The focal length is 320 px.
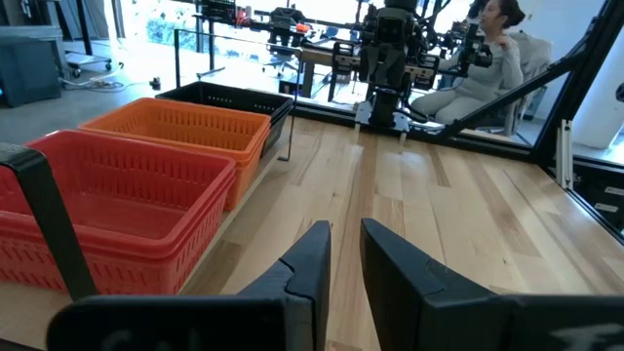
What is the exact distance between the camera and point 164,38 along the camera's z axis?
4.405 meters

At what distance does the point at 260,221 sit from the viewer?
404 mm

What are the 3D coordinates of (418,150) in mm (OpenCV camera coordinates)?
(235, -62, 711)

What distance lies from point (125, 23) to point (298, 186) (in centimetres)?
533.8

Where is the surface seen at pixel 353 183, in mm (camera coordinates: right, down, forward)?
(65, 9, 529)

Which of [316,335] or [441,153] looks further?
[441,153]

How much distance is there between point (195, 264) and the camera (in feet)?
0.788

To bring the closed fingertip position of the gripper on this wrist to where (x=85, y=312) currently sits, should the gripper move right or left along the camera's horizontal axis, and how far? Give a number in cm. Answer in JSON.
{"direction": "left", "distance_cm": 3.6}

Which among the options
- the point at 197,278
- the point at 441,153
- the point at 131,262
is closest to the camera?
the point at 131,262

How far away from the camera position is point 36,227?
18.0 cm

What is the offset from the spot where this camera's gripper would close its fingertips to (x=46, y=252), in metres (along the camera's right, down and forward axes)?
(-0.174, 0.026, 0.081)

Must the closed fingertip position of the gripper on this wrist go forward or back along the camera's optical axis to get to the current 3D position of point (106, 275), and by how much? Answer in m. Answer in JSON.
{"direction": "forward", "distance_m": 0.077}

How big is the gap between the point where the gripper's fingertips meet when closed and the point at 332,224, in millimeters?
315

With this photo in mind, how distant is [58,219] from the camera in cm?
12.1

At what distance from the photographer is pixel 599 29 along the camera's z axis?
606 millimetres

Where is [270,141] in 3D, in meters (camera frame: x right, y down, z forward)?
(-0.060, -0.050, 0.433)

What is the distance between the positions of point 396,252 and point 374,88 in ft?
2.288

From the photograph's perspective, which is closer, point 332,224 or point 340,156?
point 332,224

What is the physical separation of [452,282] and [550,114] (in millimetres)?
824

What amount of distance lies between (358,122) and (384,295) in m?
0.702

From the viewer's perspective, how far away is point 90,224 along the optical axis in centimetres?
26.9

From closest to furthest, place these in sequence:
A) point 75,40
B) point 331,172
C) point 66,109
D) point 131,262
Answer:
point 131,262
point 331,172
point 66,109
point 75,40

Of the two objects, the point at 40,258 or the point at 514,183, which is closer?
the point at 40,258

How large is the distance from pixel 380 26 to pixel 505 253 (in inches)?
15.75

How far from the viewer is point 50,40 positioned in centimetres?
333.2

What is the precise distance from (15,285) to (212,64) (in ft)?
12.930

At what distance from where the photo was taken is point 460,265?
38.5 centimetres
